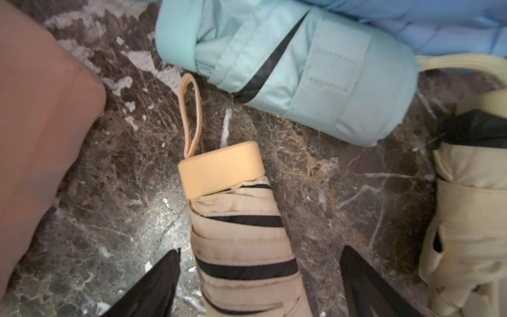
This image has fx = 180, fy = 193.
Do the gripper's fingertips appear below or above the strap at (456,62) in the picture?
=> The gripper's fingertips appear below the strap at (456,62) in the picture.
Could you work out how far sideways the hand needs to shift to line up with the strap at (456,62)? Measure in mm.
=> About 131 mm right, I think.
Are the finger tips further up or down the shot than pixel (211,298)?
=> The finger tips are further up in the shot.
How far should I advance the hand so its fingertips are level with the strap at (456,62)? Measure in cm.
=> Close to 7 cm.
